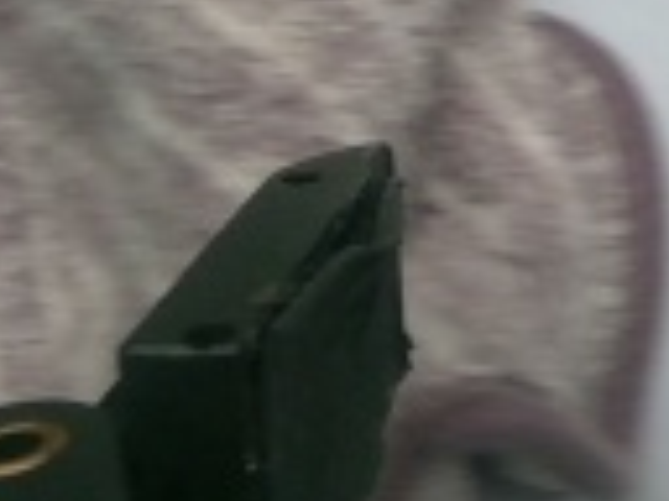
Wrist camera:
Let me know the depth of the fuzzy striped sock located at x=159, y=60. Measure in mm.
156 millimeters
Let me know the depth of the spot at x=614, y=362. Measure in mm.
169 millimeters
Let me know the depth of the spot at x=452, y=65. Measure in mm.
160 millimeters
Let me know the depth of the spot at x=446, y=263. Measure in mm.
137 millimeters
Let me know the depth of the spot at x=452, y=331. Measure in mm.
126 millimeters
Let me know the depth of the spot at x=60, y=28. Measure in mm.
176 millimeters
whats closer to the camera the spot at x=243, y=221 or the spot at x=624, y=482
the spot at x=243, y=221
